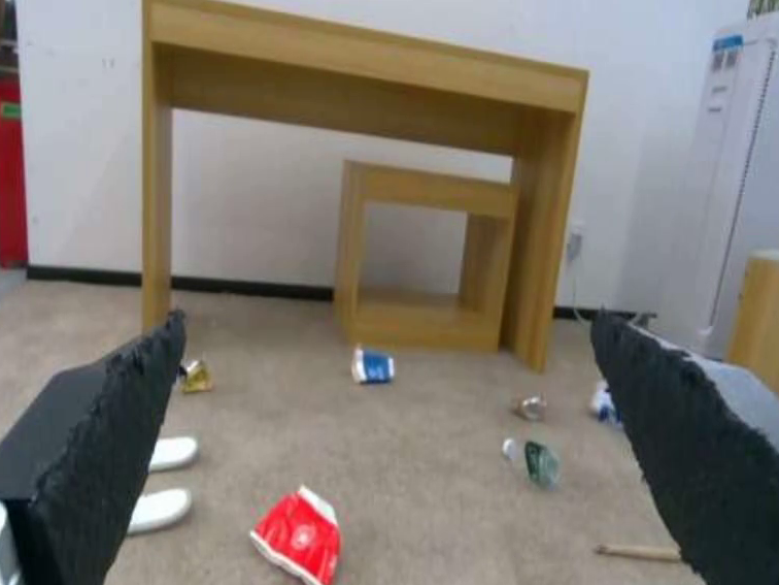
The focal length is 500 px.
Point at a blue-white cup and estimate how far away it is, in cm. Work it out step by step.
Pixel: (373, 365)
Opposite edges: (352, 366), (394, 366)
Span in pixels = 394 - 352 = 42 px
Real span ≈ 12.5 cm
Depth = focal length · real span / span in pixels = 500 · 12.5 / 42 = 148.8 cm
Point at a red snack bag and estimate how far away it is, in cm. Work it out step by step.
Pixel: (300, 534)
Opposite edges: (269, 510), (339, 562)
Span in pixels = √((339 - 269)² + (562 - 510)²) = 87 px
Real span ≈ 13.9 cm
Depth = focal length · real span / span in pixels = 500 · 13.9 / 87 = 79.9 cm
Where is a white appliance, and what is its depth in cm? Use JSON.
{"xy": [763, 170], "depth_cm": 180.5}
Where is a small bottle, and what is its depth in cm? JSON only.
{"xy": [537, 461], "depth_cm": 108.9}
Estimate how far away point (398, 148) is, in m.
2.140
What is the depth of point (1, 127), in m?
1.950
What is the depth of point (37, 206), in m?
1.903
